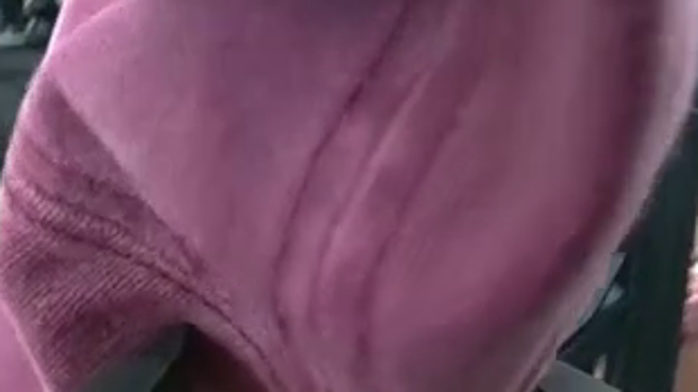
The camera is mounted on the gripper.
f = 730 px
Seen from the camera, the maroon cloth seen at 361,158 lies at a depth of 8.6cm.
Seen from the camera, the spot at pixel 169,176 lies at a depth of 9.5cm.
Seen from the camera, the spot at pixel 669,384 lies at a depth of 48.5cm.
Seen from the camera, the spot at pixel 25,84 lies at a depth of 45.8cm.
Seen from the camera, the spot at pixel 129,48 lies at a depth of 9.9cm.
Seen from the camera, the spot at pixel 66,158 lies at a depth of 10.2cm.
